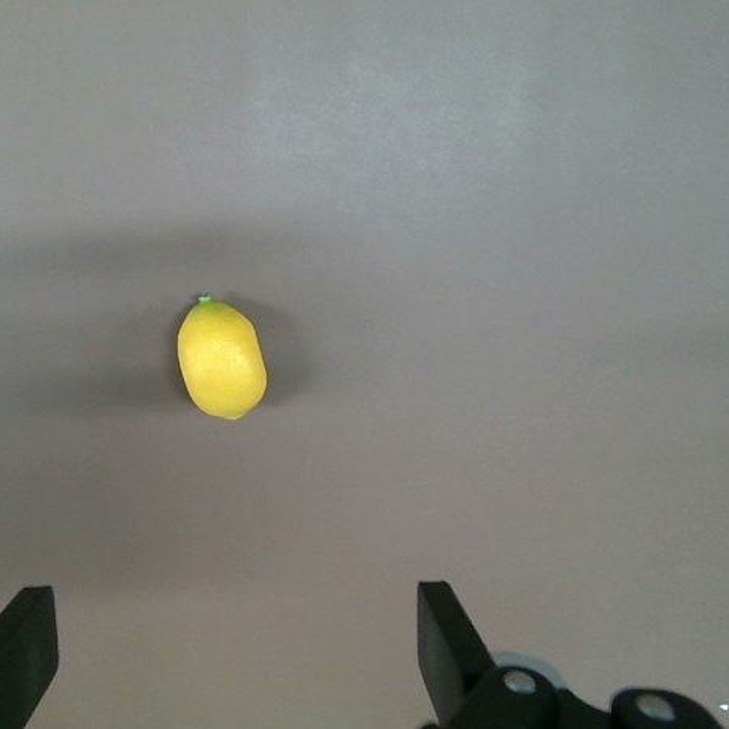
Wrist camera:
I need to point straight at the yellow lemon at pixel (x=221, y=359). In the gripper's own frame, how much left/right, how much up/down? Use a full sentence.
In the gripper frame, pointing the fingers straight at the yellow lemon at pixel (x=221, y=359) calls for a shift of 2.6 cm to the left and 3.4 cm up.

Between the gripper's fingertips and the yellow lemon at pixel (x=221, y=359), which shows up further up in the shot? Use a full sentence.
In the shot, the yellow lemon at pixel (x=221, y=359) appears further up.

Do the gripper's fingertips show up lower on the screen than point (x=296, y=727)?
No.

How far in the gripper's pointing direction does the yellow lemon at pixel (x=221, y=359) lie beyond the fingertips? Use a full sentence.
Ignoring sideways offset, the yellow lemon at pixel (x=221, y=359) is ahead of the fingertips along the gripper's pointing direction by 26.9 cm.

